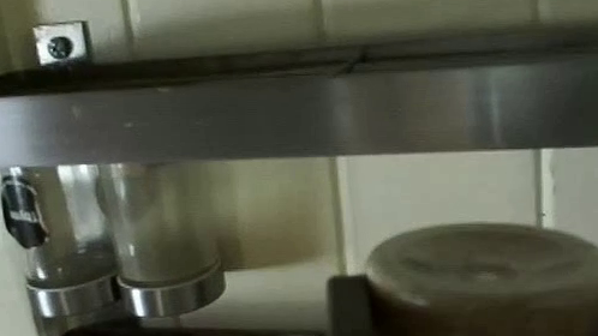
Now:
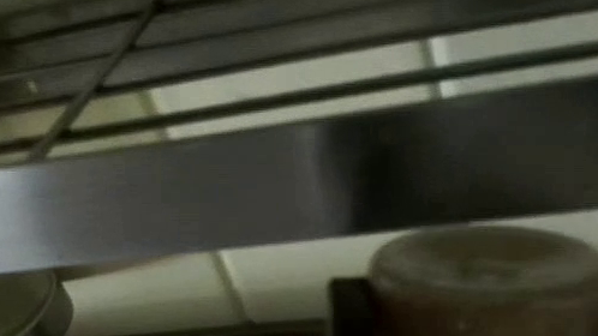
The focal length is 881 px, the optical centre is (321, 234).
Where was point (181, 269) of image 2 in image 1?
[313, 274]
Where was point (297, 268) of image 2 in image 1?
hidden
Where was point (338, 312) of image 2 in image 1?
on the gripper
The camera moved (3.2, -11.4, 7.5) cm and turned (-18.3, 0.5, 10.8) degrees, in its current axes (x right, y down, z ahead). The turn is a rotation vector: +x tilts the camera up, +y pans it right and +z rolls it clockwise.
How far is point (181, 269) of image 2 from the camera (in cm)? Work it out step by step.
In image 1: (313, 274)
Lens distortion: small
Without the rotation = (313, 274) rotated by (18.3, -0.5, -10.8) degrees = (285, -10)
Parallax in y = -10 - 269 = -279 px
Pixels from centre = -10 - 234 = -244 px
Depth = (focal length · move down - pixels from centre · move ahead) / parallax = (881 · (-11.4) - (-244) · 7.5) / (-279) = (-10043.4 - (-1830)) / (-279) = -8213.4 / (-279) = 29.4 cm
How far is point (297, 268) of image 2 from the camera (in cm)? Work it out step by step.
In image 1: hidden, so can't triangulate
Depth by eye ≈ 28.4 cm
